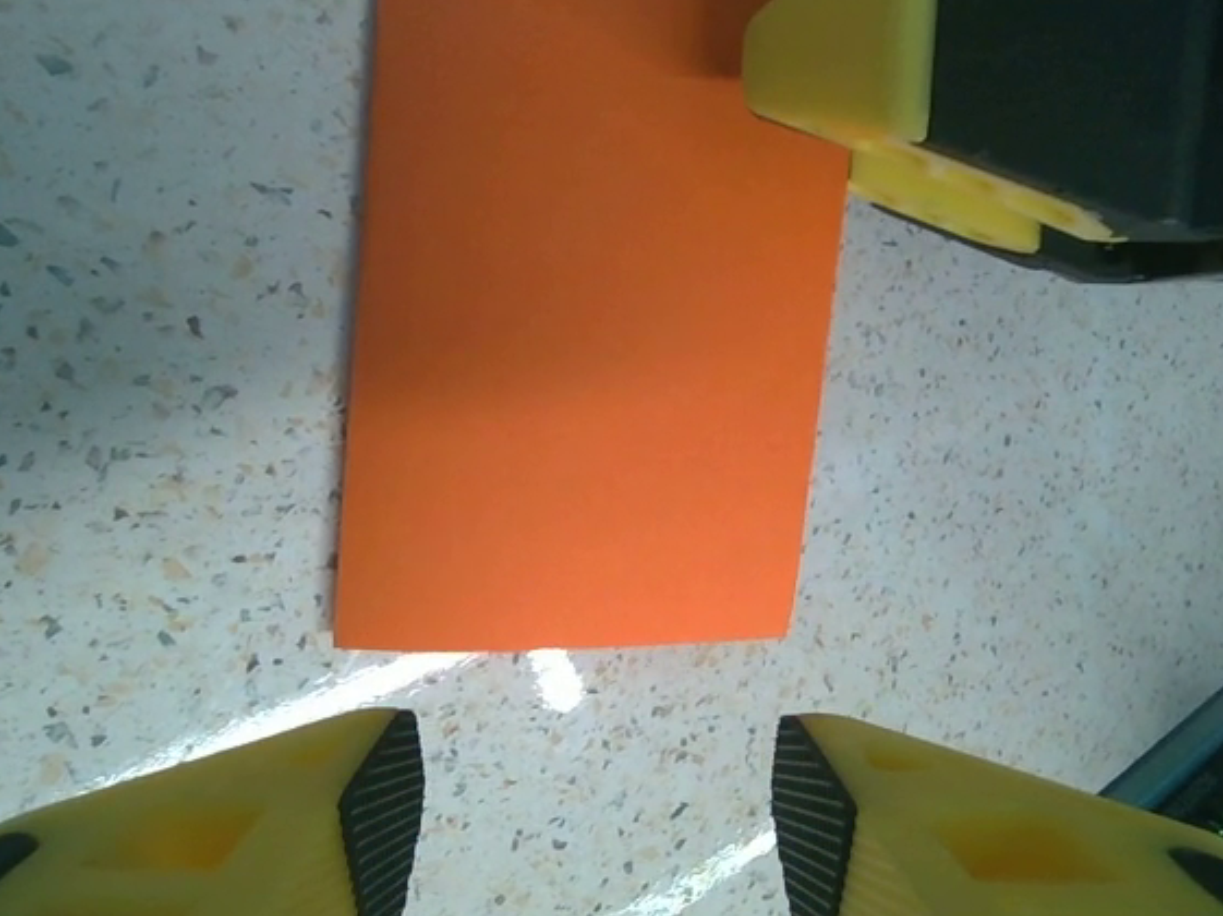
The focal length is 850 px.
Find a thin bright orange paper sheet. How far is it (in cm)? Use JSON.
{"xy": [598, 254], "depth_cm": 16.1}
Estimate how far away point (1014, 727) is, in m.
0.283
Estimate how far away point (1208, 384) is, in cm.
32.3
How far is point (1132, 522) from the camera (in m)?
0.307
